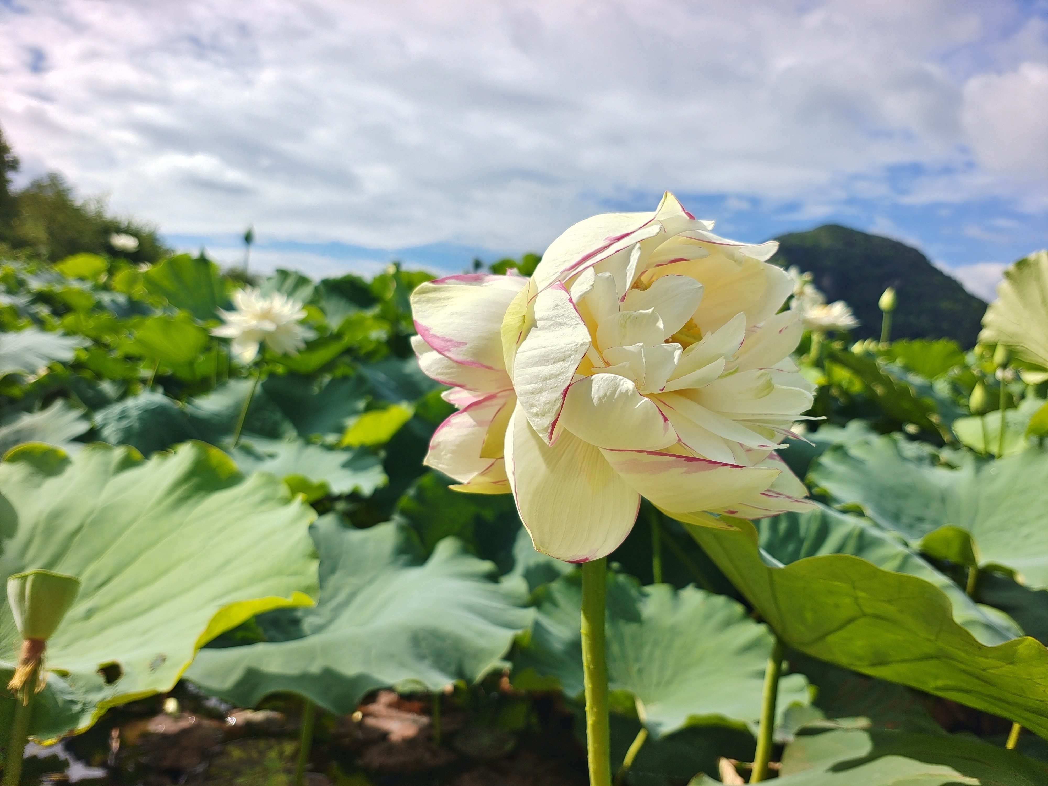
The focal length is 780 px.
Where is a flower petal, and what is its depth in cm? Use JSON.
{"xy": [688, 479], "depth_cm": 36.0}
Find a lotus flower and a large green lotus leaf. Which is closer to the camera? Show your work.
Lotus flower: pixel (620, 380), depth ≈ 35.8 cm
Large green lotus leaf: pixel (375, 624), depth ≈ 71.6 cm
Comparison: 35.8 < 71.6
Closer: lotus flower
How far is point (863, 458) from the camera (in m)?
1.00
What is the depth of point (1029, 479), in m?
0.88
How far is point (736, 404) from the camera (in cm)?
39.6
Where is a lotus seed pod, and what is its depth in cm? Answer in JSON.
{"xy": [40, 602], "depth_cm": 43.9}
